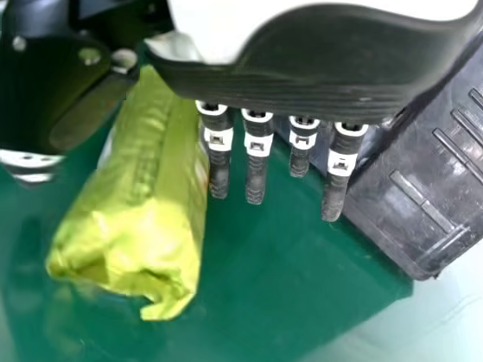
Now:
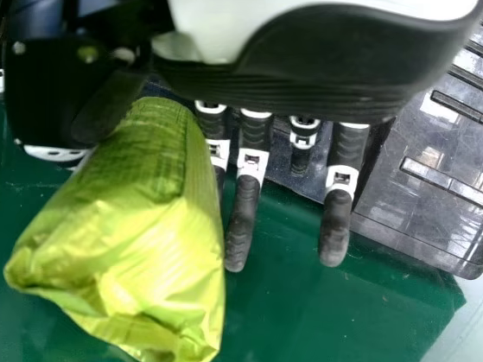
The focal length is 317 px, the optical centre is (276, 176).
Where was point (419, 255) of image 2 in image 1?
[382, 245]
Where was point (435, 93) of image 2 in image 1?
[436, 131]
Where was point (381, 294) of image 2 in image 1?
[340, 262]
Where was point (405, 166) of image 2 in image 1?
[393, 176]
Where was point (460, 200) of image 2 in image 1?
[427, 218]
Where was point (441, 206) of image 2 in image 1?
[410, 216]
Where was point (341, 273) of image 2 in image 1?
[317, 237]
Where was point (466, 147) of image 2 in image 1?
[446, 180]
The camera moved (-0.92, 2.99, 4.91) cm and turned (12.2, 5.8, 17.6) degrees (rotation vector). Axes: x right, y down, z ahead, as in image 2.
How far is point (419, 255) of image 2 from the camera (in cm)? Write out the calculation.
In image 1: (382, 245)
Lens distortion: too large to triangulate
Estimated depth ~ 17.8 cm
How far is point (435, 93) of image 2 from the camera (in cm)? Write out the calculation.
In image 1: (436, 131)
Lens distortion: too large to triangulate
Estimated depth ~ 15.6 cm
